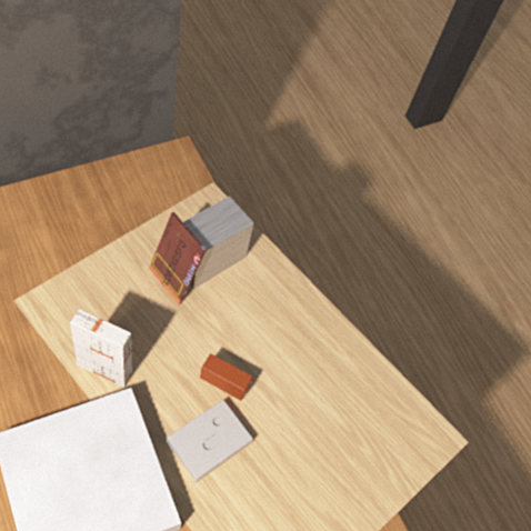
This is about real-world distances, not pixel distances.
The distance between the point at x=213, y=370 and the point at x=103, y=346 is 13 cm.
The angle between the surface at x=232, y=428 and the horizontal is 0 degrees.
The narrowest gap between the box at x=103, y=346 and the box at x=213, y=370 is 8 cm.
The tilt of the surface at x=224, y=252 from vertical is 0 degrees.
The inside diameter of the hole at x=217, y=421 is 1 cm.
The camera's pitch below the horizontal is 57 degrees.
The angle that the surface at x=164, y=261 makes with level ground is 73 degrees.
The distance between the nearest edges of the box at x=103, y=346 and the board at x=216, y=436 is 8 cm.
